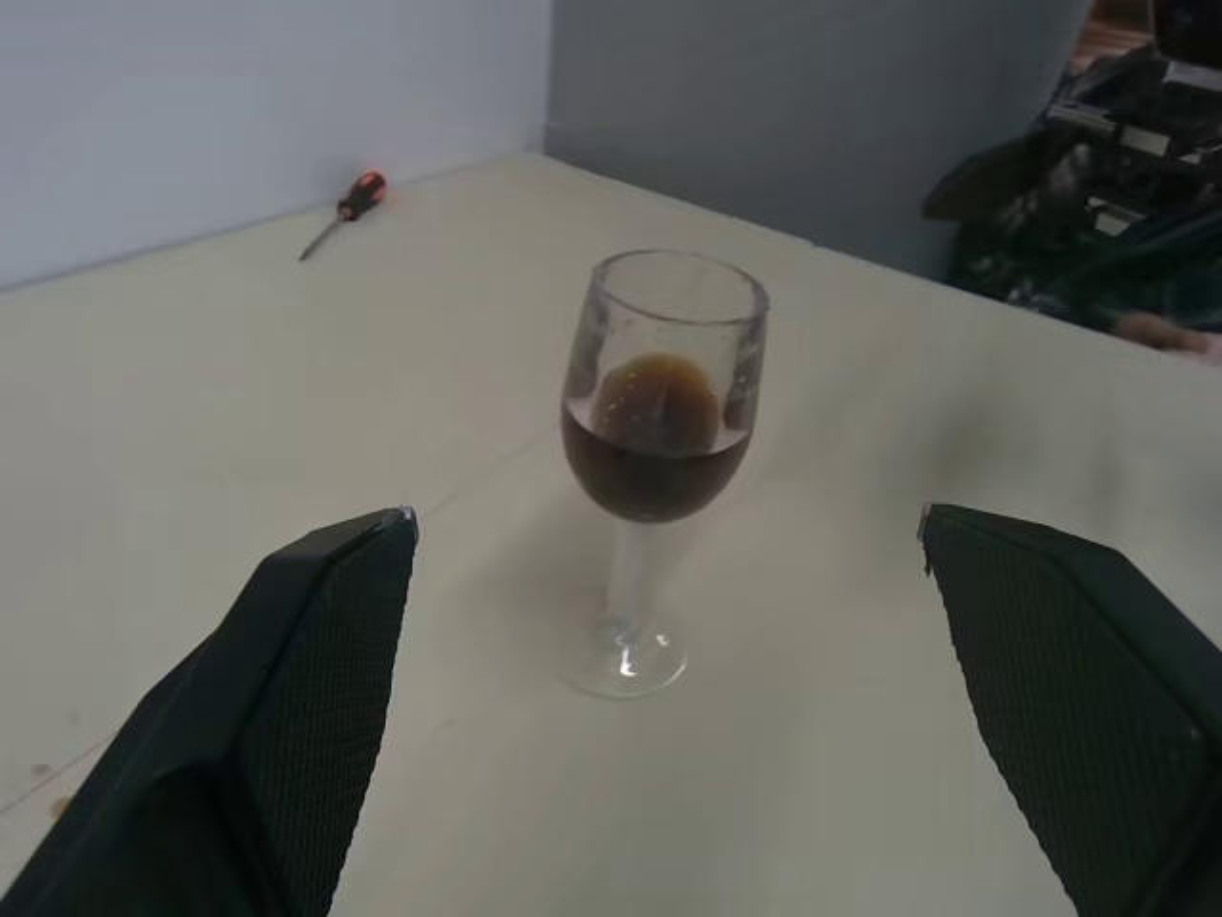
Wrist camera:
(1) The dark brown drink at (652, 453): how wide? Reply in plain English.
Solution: The estimated width of the dark brown drink at (652, 453) is 5.8 cm.
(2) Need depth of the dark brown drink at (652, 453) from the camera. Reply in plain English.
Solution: The depth of the dark brown drink at (652, 453) is 25.2 cm.
